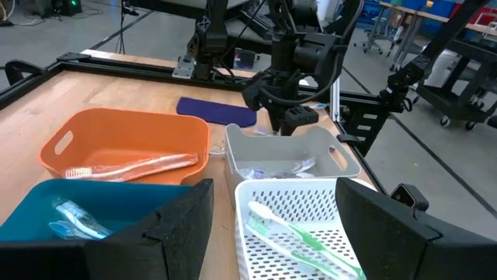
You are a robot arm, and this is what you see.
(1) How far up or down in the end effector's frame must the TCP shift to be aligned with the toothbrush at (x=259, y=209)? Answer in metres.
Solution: 0.125 down
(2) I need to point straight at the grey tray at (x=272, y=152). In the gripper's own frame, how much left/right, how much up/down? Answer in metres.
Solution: 0.029 to the right and 0.124 down
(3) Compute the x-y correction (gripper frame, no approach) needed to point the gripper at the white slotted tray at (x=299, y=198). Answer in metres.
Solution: 0.052 to the right and 0.124 down
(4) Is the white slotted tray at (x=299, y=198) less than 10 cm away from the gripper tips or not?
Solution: No
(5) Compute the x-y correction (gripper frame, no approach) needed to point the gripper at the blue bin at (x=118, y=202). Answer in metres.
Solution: 0.173 to the left and 0.118 down
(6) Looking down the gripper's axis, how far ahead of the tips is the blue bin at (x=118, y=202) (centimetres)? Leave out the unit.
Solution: 16.6
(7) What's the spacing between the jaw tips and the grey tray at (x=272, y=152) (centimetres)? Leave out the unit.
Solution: 36.6
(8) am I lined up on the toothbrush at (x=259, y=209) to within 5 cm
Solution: No
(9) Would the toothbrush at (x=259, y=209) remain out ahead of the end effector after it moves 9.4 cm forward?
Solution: Yes
